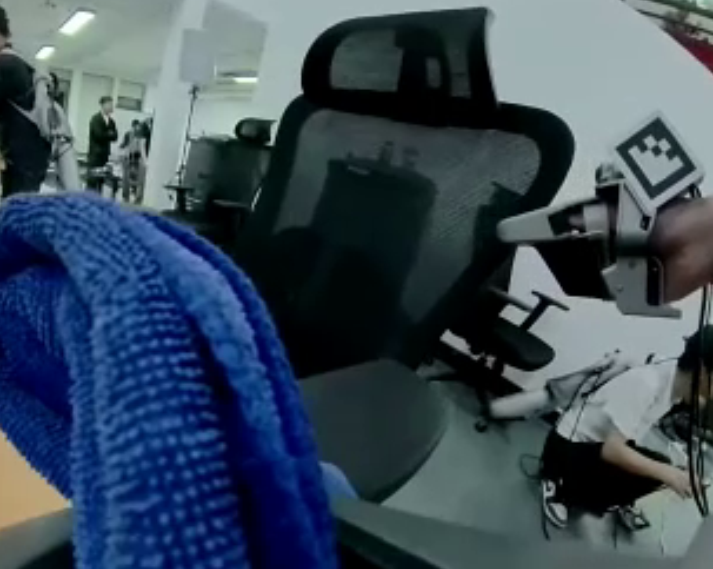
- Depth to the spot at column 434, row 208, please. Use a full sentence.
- The depth of the spot at column 434, row 208 is 19.8 inches.
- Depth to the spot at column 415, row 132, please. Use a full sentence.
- The depth of the spot at column 415, row 132 is 21.4 inches.
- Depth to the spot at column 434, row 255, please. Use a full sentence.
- The depth of the spot at column 434, row 255 is 19.2 inches.
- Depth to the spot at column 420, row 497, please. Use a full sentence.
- The depth of the spot at column 420, row 497 is 49.7 inches.
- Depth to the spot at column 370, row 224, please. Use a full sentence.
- The depth of the spot at column 370, row 224 is 21.5 inches.
